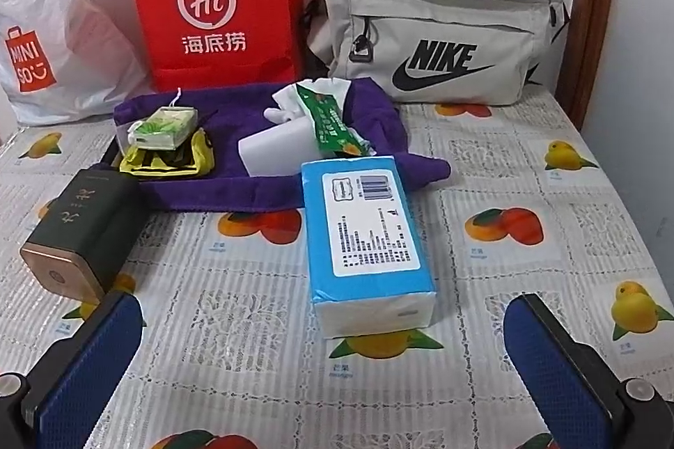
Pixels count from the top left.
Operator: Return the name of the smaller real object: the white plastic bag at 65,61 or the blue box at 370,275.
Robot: blue box
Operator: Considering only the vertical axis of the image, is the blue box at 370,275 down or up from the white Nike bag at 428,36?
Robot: down
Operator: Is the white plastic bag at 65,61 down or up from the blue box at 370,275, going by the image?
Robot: up
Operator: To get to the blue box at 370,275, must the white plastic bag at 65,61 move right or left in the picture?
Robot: right
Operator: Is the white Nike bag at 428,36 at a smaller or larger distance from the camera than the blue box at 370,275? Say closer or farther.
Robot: farther
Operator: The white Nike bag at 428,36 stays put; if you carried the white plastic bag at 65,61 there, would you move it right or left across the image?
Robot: right
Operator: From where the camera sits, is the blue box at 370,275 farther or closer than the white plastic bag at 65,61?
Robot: closer
